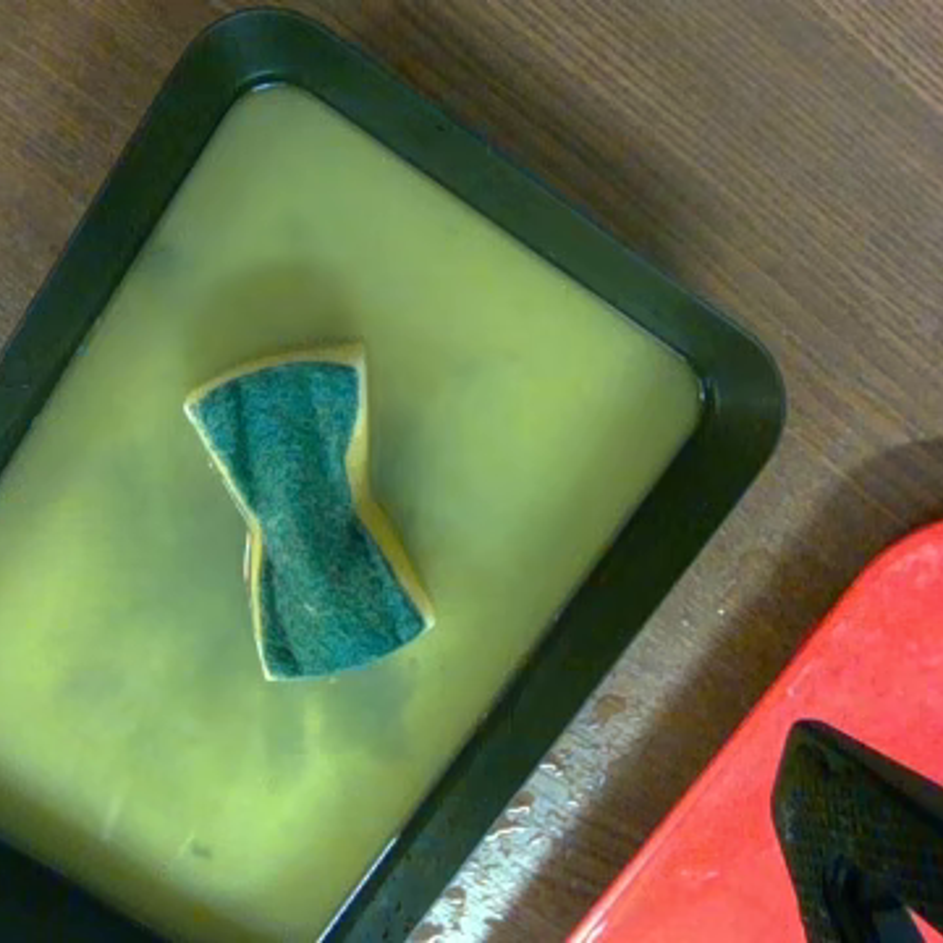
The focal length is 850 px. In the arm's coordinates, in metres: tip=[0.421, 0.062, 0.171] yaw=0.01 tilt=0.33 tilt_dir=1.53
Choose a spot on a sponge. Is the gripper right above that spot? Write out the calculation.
Sponge: pixel (341, 606)
Going straight down, the gripper lands at: (352, 527)
Offset right in the image ≈ -0.002 m
Offset up in the image ≈ -0.023 m
Image right, in the arm's axes = (cos(yaw), sin(yaw)) = (cos(0.01), sin(0.01)) = (1.000, 0.010)
Image up, in the arm's axes = (-sin(yaw), cos(yaw)) = (-0.010, 1.000)
Move = offset right · image right + offset up · image up = -0.002 · (1.000, 0.010) + (-0.023) · (-0.010, 1.000) = (-0.002, -0.023) m
New position = tip + move = (0.421, 0.062) + (-0.002, -0.023) = (0.419, 0.039) m
Length of the move = √((-0.002)² + (-0.023)²) = 0.023 m
Lined up (within 0.02 m)? 0.023 ≥ 0.02, so no
